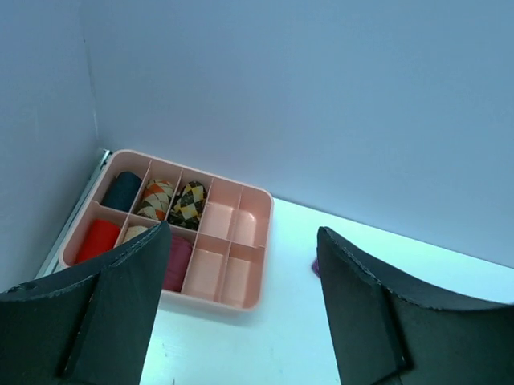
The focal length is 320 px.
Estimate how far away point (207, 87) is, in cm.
51.2
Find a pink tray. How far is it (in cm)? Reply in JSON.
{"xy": [227, 262], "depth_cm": 59.2}
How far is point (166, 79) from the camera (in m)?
0.513
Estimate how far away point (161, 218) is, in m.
0.546
